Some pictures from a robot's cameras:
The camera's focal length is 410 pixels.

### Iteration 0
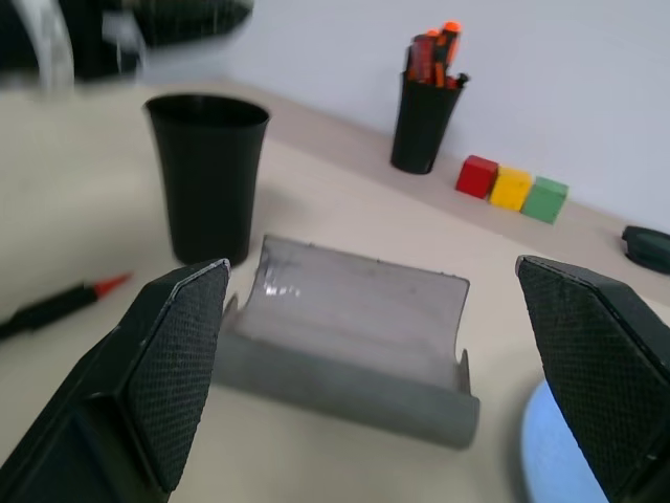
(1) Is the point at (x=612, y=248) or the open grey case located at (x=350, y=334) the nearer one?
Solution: It looks like the open grey case located at (x=350, y=334) is nearer.
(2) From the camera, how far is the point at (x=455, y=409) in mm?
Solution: 206 mm, roughly.
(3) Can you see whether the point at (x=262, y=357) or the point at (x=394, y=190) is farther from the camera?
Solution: The more distant is the point at (x=394, y=190).

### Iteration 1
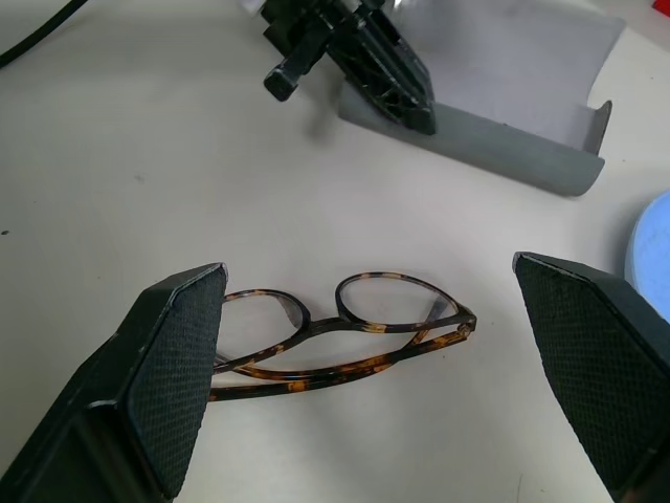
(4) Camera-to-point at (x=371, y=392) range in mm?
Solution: Approximately 164 mm.
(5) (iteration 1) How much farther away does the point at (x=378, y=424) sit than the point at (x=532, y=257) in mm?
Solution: Depth difference is 62 mm.
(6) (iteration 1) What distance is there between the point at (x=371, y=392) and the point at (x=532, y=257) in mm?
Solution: ~93 mm
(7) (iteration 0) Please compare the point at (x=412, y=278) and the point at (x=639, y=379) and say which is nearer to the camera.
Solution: The point at (x=639, y=379) is nearer the lens.
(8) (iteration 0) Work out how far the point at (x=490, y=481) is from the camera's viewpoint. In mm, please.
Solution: 204 mm from the camera.
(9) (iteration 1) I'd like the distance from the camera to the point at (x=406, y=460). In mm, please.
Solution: I'd say 151 mm.
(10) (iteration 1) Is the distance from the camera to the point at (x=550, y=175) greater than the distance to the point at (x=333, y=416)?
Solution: Yes
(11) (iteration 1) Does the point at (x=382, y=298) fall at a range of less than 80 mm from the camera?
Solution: No
